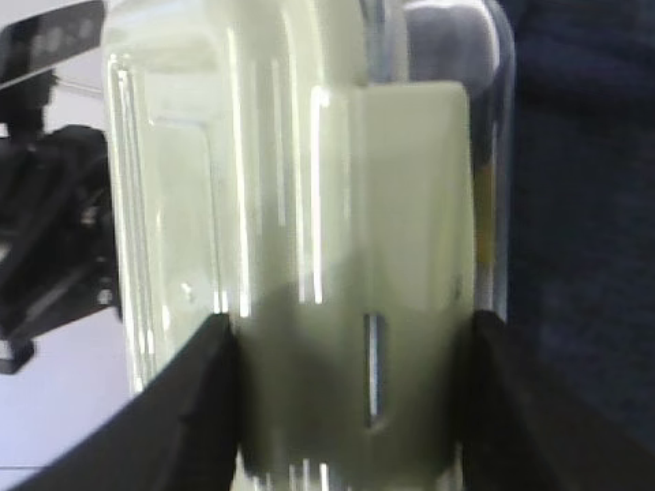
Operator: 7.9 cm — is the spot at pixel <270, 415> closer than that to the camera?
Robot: no
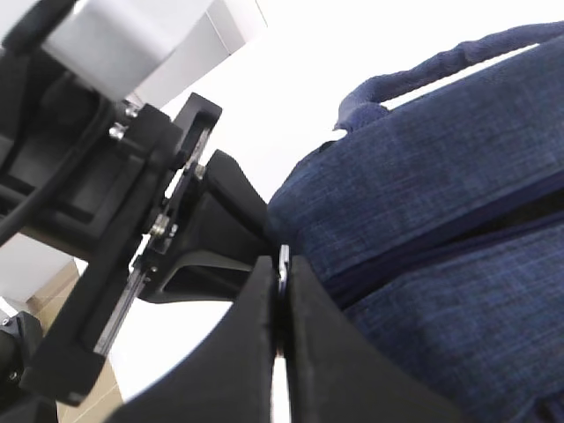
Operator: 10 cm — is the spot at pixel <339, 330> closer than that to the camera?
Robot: yes
